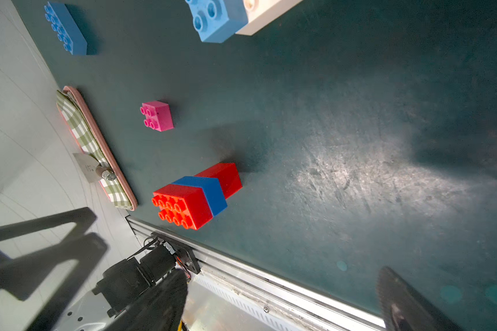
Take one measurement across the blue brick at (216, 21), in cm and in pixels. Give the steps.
True span ≈ 3.9 cm
Edge pixels: (192, 21), (247, 21)
Span in the image = 247 − 192 = 55 px
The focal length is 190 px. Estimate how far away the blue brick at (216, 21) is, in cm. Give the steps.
Distance from the camera = focal length × true span / span in the image = 190 × 3.9 / 55 = 13.5 cm
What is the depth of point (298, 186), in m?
0.195
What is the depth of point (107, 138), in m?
0.470
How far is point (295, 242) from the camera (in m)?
0.228
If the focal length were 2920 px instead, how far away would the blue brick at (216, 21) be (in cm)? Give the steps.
Distance from the camera = focal length × true span / span in the image = 2920 × 3.9 / 55 = 207.1 cm
